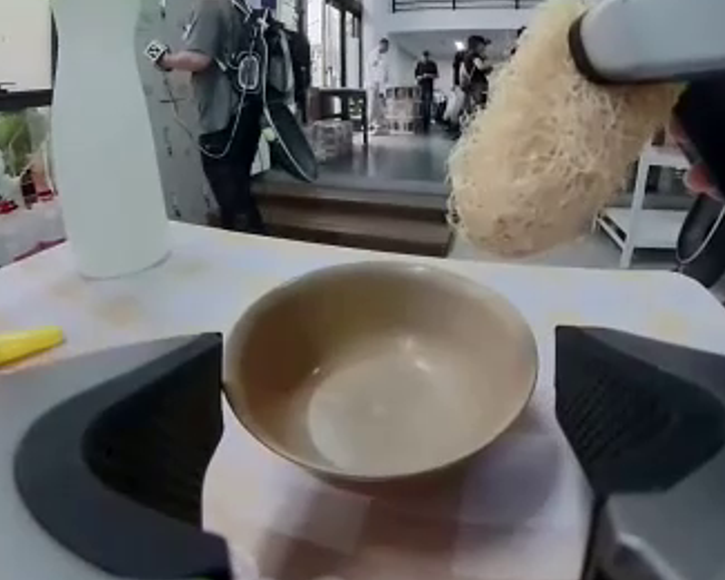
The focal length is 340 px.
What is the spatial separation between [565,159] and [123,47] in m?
0.333

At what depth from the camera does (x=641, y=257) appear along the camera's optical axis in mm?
1775

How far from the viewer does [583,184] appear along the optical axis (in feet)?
0.308

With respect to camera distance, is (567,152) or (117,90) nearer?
(567,152)

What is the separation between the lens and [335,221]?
2.435 meters

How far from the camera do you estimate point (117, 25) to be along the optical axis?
18.8cm

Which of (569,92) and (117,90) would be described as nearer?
(569,92)

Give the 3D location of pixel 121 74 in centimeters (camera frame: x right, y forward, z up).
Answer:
(-21.0, 21.1, 16.0)

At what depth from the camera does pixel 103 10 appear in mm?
170

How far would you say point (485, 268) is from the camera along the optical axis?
0.914 ft

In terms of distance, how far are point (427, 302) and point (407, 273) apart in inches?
0.73

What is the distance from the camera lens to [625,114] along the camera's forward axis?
0.080 m

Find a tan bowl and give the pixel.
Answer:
(380, 371)

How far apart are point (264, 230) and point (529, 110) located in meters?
2.461

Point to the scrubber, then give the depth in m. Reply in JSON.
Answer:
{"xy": [552, 137], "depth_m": 0.090}

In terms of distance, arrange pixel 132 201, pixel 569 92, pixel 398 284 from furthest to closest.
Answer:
pixel 132 201 → pixel 398 284 → pixel 569 92

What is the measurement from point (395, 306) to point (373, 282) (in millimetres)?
18

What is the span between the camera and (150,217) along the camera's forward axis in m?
0.282

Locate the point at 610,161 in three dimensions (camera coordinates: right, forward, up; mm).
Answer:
(84, 89, 38)
